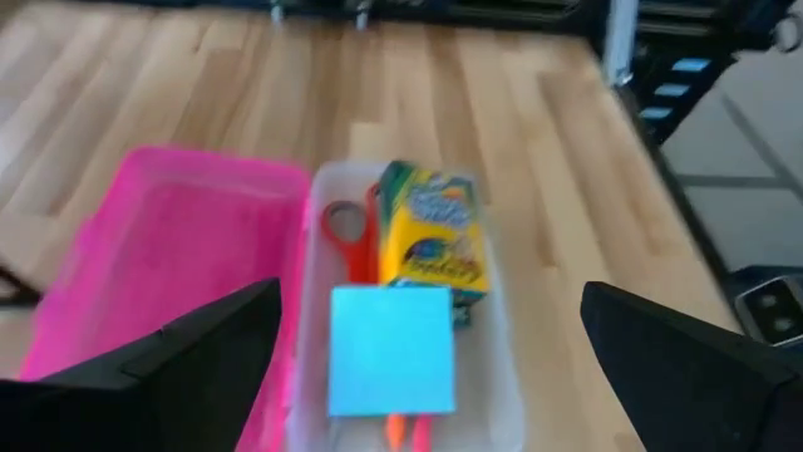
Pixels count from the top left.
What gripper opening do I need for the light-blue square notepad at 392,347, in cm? 7.5 cm
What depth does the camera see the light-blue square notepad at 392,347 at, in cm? 24.9 cm
